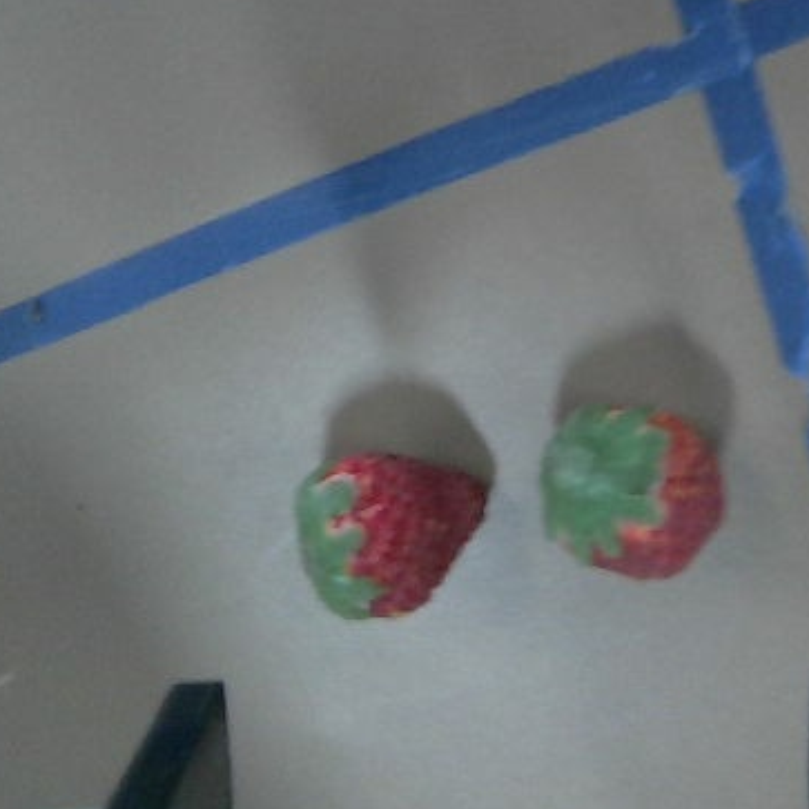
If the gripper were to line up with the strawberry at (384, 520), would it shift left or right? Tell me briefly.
Left, I think.
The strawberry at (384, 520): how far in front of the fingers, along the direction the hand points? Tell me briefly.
Approx. 25 mm.
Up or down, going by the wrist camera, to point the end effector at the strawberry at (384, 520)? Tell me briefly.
Looks like up.
